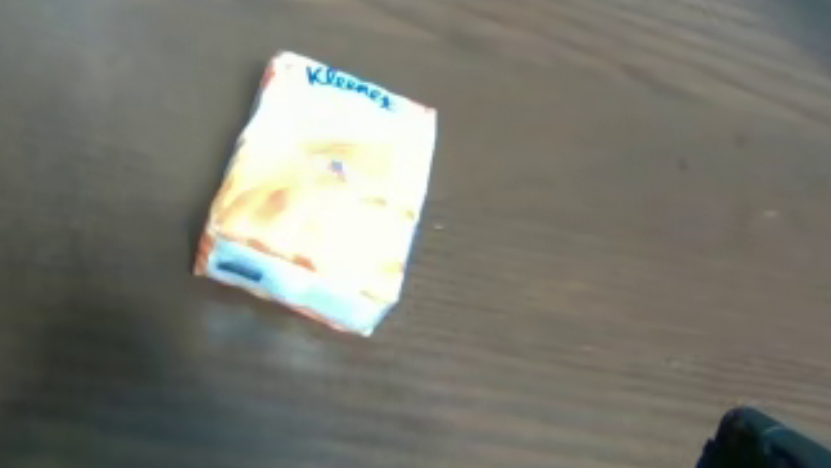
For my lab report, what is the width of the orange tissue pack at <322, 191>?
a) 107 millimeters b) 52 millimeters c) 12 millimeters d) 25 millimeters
b)
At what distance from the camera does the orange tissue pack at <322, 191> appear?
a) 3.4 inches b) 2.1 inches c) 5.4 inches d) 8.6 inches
d)
